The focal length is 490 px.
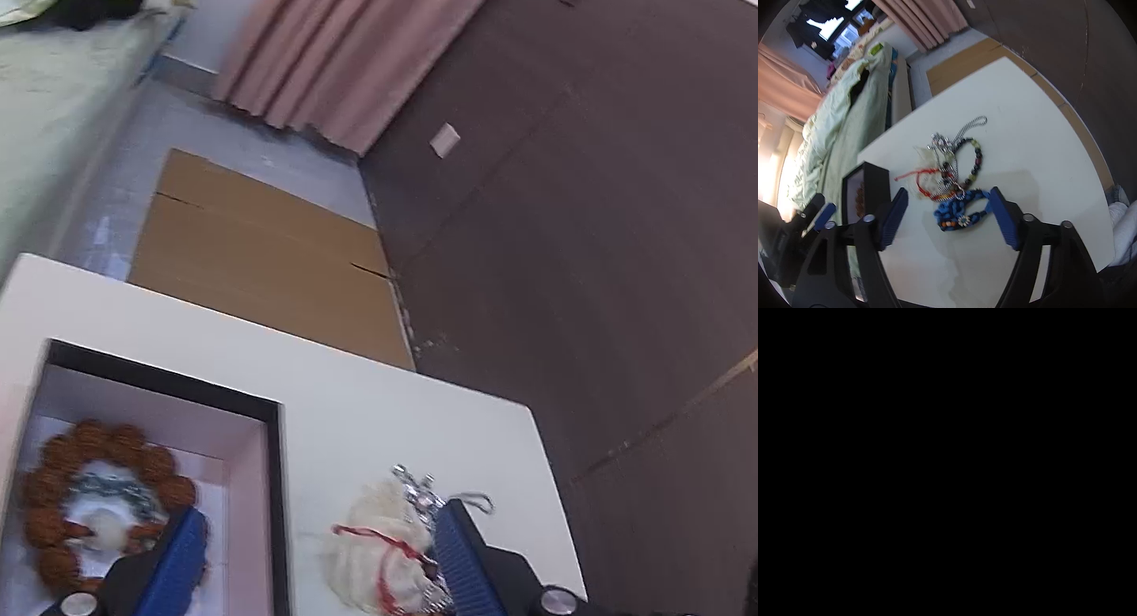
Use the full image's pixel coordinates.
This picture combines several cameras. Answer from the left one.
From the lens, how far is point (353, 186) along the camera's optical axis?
5.695ft

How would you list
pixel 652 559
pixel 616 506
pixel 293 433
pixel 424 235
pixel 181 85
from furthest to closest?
pixel 181 85
pixel 424 235
pixel 616 506
pixel 652 559
pixel 293 433

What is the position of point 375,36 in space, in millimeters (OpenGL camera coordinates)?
(15, 911, -1449)

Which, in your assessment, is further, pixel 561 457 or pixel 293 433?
pixel 561 457

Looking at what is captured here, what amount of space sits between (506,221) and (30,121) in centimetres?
97.9

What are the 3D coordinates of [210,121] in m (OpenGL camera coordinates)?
(-0.536, 0.638, -1.471)

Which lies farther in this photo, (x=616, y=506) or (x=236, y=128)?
(x=236, y=128)

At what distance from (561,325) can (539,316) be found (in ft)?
0.197

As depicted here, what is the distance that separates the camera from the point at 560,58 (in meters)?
1.088

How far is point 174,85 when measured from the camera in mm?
1504

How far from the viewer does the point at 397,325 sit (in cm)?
128.7

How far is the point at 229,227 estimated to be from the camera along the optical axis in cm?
114.7

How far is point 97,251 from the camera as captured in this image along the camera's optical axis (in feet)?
2.800

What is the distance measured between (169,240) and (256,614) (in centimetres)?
97.1

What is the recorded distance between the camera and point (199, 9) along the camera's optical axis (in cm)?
133.9

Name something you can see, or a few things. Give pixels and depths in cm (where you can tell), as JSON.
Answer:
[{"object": "brown bead bracelet", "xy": [61, 475]}, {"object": "black open-topped box", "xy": [279, 523], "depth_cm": 17.5}]

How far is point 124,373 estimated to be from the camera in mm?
176

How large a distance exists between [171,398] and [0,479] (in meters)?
0.090
